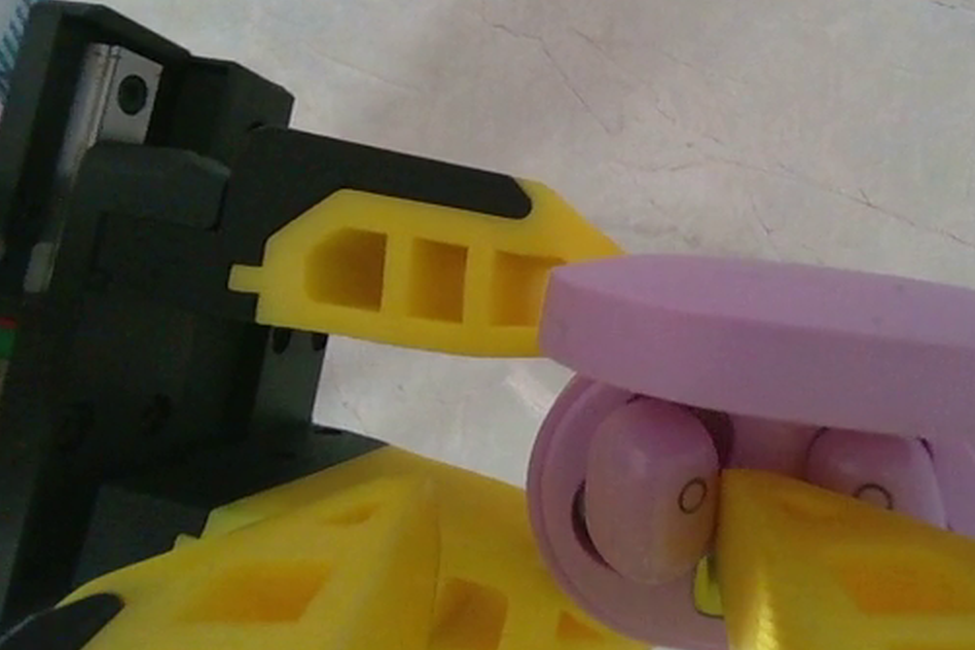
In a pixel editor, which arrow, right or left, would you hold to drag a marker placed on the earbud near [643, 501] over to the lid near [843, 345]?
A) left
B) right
B) right
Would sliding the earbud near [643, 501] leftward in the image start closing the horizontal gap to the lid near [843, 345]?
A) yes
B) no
B) no
